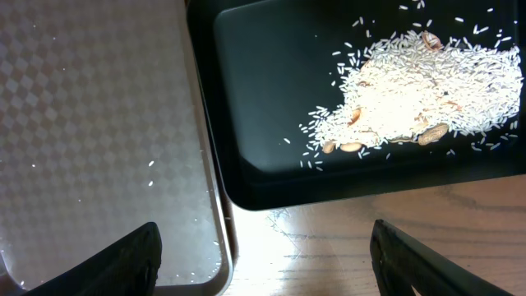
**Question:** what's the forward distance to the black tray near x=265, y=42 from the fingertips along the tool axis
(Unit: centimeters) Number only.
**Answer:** 18.4

